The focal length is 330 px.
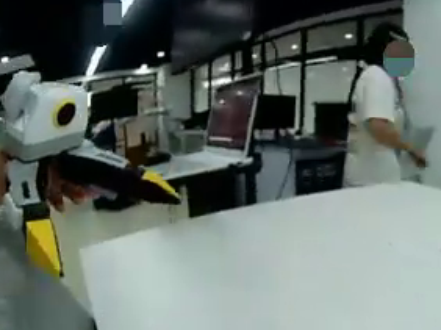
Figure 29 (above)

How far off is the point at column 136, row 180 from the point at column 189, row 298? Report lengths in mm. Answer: 200 millimetres.
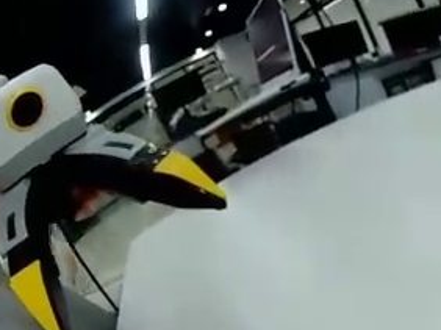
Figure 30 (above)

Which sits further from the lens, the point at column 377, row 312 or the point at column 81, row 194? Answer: The point at column 81, row 194.
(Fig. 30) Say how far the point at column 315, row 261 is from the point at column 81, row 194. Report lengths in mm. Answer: 181 millimetres.
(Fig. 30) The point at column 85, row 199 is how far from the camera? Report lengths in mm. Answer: 237 millimetres.
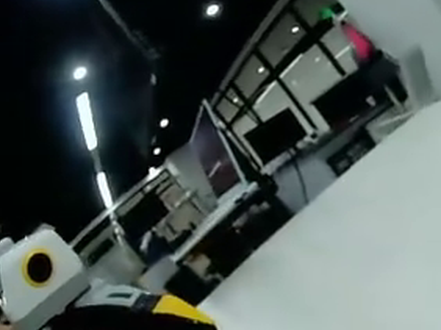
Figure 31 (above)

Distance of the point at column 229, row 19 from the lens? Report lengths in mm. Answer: 3205 millimetres.
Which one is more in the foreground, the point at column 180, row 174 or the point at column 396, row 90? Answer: The point at column 396, row 90.
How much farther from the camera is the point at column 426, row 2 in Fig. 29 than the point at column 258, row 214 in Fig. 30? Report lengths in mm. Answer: 1417 millimetres.
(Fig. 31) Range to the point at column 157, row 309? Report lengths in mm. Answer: 204 millimetres.
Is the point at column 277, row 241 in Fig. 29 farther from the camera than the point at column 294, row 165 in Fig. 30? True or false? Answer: True.
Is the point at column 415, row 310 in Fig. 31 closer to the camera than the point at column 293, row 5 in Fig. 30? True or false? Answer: True.
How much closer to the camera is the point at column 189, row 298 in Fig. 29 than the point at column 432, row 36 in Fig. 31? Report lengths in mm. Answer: 1195 millimetres.
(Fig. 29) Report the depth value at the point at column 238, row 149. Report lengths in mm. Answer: 1013 millimetres.
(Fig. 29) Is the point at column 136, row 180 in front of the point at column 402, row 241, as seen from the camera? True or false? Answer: True.
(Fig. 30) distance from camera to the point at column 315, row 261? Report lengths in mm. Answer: 224 millimetres.
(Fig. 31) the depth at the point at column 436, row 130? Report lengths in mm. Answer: 600 millimetres.
